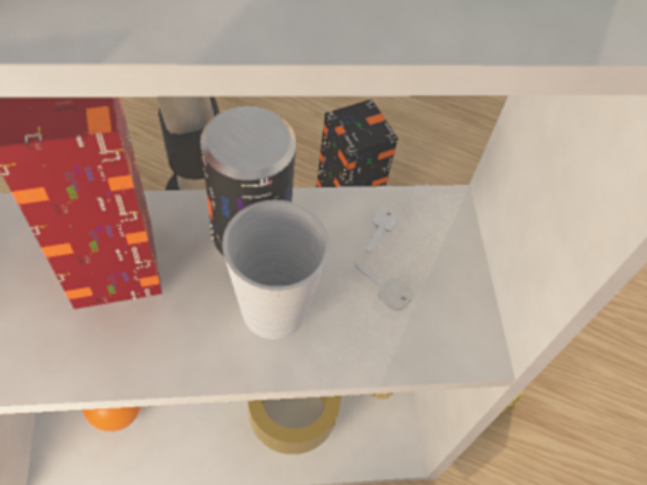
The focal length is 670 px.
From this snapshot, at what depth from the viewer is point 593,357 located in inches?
35.61

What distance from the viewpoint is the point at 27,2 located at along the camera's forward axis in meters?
0.236

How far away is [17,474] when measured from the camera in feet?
2.358

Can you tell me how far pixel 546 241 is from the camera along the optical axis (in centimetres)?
46.2

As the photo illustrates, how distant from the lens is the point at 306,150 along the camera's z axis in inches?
41.75

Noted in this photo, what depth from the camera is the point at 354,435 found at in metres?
0.805

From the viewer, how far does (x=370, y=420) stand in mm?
818

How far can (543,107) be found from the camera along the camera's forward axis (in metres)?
0.465

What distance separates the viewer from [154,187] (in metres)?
0.999
